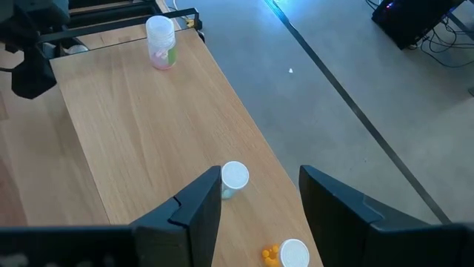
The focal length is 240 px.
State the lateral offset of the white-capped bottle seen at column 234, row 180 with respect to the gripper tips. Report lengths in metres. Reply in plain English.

Roughly 0.02 m to the left for the white-capped bottle seen at column 234, row 180.

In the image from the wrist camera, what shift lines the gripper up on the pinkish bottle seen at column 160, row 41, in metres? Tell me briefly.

Approximately 0.11 m to the left and 0.06 m up.

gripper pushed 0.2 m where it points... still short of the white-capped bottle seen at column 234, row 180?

no

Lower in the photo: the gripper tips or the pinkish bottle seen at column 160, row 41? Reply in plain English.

The gripper tips are lower in the photo.

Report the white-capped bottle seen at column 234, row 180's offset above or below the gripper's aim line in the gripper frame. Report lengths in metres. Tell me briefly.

A correction of 0.06 m down.

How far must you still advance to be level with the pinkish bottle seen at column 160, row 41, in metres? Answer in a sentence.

That'd be 0.22 m.

